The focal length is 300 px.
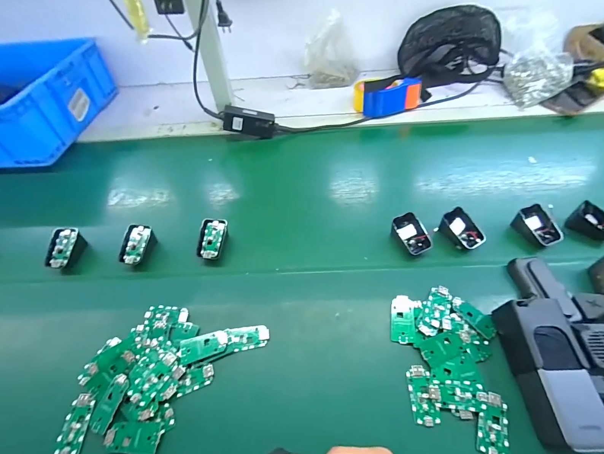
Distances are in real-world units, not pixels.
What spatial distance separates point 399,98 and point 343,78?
0.200 m

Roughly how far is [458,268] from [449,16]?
0.656 m

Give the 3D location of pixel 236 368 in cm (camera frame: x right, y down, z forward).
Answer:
(-8.8, 18.9, 40.5)

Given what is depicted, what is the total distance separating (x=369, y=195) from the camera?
1.954 feet

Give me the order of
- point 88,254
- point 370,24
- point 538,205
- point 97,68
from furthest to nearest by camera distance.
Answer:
1. point 370,24
2. point 97,68
3. point 88,254
4. point 538,205

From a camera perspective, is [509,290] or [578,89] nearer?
[509,290]

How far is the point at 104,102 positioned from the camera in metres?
0.875

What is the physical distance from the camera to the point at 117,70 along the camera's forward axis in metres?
0.915

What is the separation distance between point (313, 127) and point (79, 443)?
69.7 centimetres

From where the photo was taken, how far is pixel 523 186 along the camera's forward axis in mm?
587

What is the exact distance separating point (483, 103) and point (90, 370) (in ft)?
3.187

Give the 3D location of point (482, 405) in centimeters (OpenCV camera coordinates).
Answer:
(21.4, 21.0, 35.7)

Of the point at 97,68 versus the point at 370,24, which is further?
the point at 370,24

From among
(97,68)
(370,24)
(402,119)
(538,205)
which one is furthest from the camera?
(370,24)

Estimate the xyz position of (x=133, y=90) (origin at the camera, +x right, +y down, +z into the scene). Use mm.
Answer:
(-522, -423, 936)

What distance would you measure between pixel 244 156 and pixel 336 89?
32.6 centimetres

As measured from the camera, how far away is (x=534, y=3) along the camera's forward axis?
1.006m

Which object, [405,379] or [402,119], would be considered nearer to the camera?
[405,379]

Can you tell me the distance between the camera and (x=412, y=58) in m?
0.833

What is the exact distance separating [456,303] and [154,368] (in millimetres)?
421

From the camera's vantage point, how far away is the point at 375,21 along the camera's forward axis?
98.7cm

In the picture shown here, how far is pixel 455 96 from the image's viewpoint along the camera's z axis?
0.798 meters

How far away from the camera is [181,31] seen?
2.106 feet
